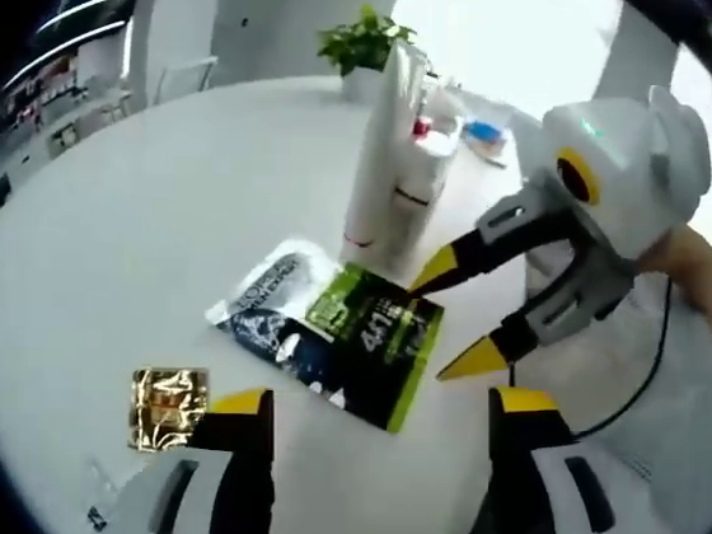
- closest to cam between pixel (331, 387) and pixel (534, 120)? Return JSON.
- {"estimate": "pixel (331, 387)"}
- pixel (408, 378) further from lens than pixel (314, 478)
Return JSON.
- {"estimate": true}
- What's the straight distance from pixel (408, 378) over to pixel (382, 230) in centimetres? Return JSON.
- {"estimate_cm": 11.5}
